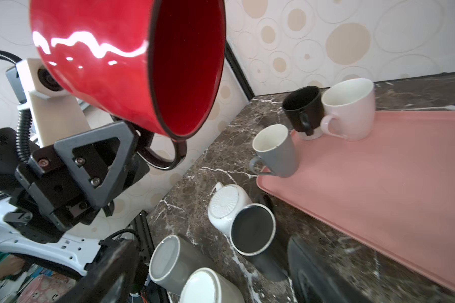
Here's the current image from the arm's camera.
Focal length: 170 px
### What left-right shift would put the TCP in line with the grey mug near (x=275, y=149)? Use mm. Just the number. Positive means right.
128

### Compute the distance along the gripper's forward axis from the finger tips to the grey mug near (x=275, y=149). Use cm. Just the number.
24.7

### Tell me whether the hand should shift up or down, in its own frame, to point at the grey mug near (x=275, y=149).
down

